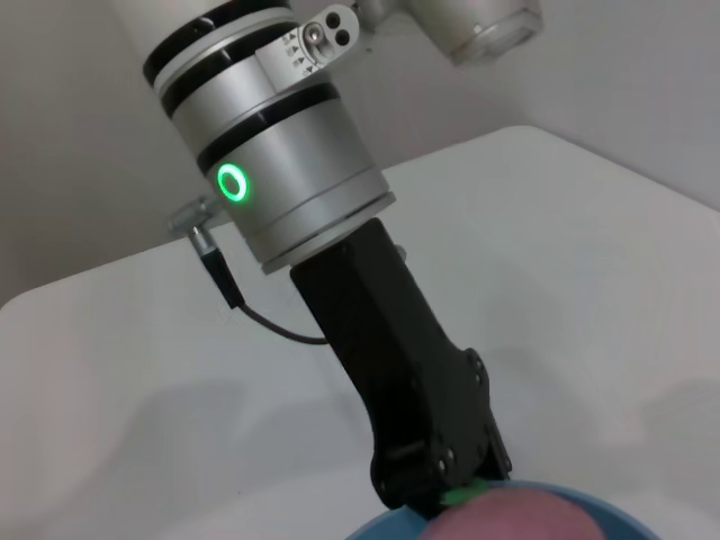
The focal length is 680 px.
range to pixel x=25, y=512	19.6 inches
pixel x=474, y=318 distance from lens	21.4 inches
distance from camera to pixel x=138, y=523	18.4 inches
